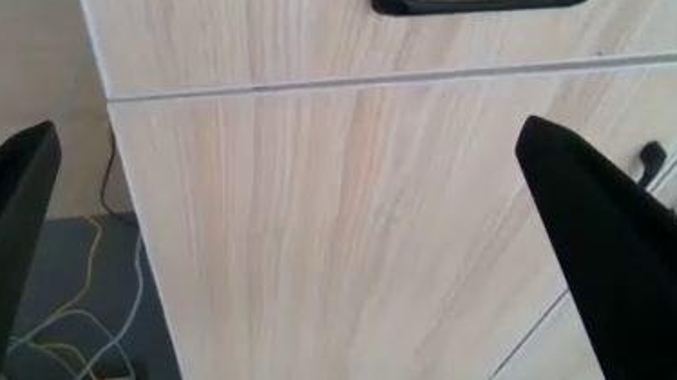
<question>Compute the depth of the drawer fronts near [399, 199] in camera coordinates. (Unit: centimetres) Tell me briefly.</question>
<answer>About 56.6 cm.</answer>
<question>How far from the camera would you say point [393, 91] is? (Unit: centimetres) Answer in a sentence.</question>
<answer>I'd estimate 43.9 cm.</answer>
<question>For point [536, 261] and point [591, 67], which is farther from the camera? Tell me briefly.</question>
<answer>Probably point [536, 261].</answer>
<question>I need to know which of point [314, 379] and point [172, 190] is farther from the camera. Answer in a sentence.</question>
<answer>The farther one is point [314, 379].</answer>
